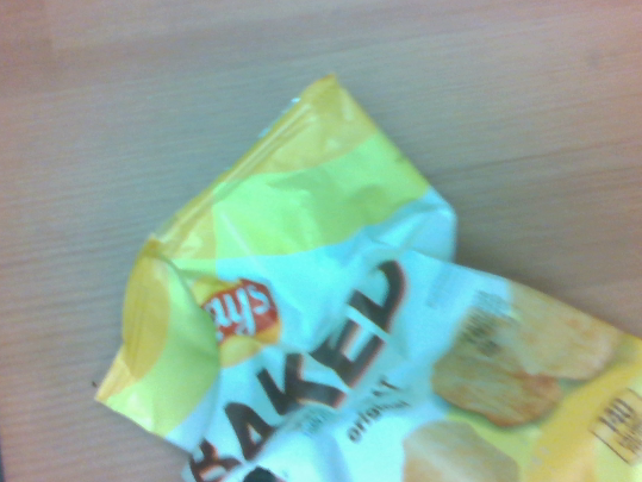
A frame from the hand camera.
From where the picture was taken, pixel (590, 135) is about 22.2 centimeters away.
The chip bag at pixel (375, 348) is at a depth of 19.2 centimeters.
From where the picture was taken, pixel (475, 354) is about 19.3 centimeters away.
